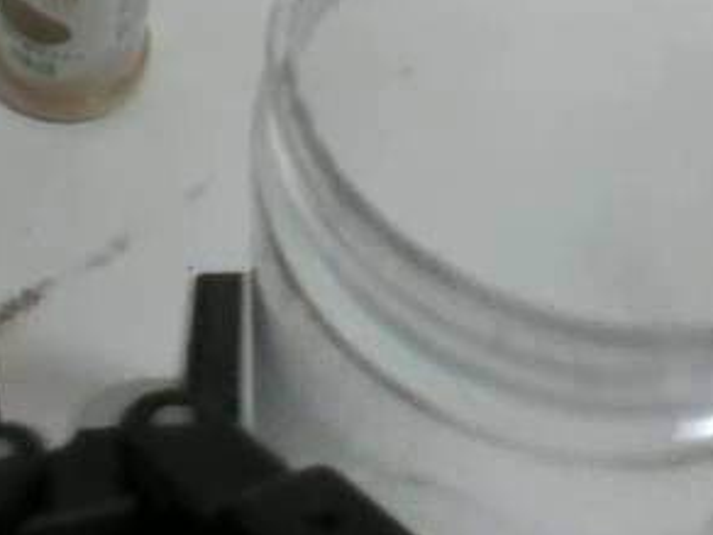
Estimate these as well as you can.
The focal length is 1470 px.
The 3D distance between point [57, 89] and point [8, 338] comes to 2.3 inches.
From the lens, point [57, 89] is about 12.6 inches away.
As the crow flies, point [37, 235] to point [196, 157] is 1.6 inches.
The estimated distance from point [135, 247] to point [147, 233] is 0.2 inches.
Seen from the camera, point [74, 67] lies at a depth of 12.4 inches.
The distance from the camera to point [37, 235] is 12.5 inches.
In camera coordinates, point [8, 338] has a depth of 12.0 inches.
